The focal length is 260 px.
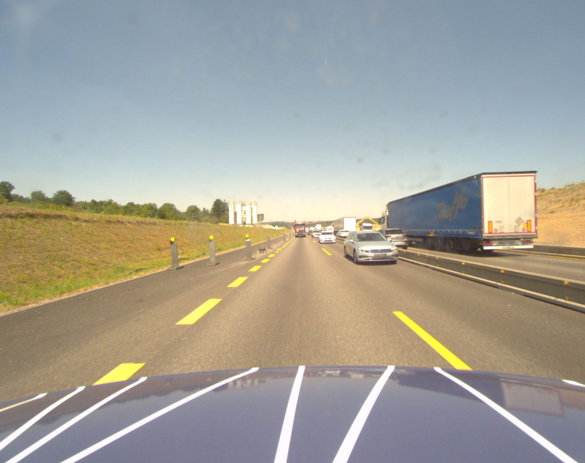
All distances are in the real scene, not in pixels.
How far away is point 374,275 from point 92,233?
53.8 ft

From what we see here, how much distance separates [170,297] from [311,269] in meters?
5.76

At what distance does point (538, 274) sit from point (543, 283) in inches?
65.4

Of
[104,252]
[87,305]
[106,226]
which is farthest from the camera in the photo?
[106,226]

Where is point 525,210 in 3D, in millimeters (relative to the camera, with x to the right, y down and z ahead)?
(10245, -902, 11213)

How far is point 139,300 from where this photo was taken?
7.12 m

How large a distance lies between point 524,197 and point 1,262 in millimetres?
21035

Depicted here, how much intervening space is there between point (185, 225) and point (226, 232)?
37.3 feet

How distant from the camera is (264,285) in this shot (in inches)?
328

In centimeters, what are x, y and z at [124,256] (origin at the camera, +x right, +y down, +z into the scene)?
(-965, 147, 1558)

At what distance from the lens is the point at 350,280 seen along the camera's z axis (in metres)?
8.60

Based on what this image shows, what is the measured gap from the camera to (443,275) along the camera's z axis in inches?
334

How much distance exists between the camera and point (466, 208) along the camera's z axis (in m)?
13.2

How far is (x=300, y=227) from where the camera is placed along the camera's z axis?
59.9 metres

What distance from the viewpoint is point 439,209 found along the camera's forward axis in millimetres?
15866

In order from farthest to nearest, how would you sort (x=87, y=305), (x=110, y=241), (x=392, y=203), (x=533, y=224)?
(x=392, y=203) > (x=110, y=241) > (x=533, y=224) > (x=87, y=305)

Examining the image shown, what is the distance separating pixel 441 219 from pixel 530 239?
472cm

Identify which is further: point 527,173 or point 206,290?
point 527,173

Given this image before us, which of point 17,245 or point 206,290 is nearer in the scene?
point 206,290

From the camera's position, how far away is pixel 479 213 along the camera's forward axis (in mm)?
12185

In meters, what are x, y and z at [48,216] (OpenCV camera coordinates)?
(-13.02, -0.79, 14.62)

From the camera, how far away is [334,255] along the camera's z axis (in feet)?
55.4
